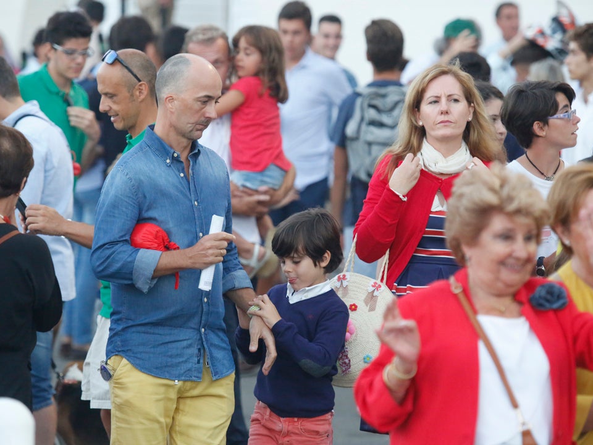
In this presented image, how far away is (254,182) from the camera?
13.0 meters

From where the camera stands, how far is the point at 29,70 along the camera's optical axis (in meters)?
20.6

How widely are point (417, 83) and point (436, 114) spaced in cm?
35

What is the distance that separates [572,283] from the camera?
245 inches

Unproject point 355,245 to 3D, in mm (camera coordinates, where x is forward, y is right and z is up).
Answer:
(8532, 271, -107)

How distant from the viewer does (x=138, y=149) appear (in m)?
7.85

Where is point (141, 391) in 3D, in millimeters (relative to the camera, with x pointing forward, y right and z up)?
(7619, -636, -694)

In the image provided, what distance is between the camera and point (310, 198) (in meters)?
16.2

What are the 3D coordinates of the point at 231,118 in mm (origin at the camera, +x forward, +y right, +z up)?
(12905, -449, 724)

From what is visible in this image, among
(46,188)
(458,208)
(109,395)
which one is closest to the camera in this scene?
(458,208)

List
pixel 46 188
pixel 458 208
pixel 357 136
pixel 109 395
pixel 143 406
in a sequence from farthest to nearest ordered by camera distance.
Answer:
pixel 357 136, pixel 46 188, pixel 109 395, pixel 143 406, pixel 458 208

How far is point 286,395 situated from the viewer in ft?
27.0

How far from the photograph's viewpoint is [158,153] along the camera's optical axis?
782 centimetres

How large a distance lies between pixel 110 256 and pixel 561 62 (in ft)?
32.8

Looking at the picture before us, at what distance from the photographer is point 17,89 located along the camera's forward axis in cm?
1090

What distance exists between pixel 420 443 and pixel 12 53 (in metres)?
31.3

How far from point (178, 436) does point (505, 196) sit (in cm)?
295

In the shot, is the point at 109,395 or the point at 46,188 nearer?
the point at 109,395

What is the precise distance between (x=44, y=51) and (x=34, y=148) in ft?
15.0

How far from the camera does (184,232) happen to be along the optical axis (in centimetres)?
781

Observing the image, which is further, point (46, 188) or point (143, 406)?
point (46, 188)

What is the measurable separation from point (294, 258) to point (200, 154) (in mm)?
640

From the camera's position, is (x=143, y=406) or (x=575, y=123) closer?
(x=143, y=406)
